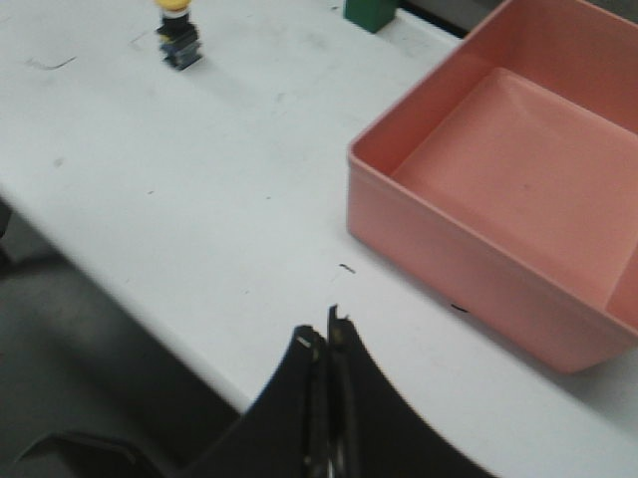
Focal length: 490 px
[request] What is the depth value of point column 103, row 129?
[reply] 485 mm.
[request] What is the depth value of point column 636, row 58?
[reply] 471 mm.
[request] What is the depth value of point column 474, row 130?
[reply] 510 mm.
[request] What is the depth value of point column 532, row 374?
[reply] 377 mm.
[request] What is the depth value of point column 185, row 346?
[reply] 373 mm.
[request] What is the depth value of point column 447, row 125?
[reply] 512 mm.
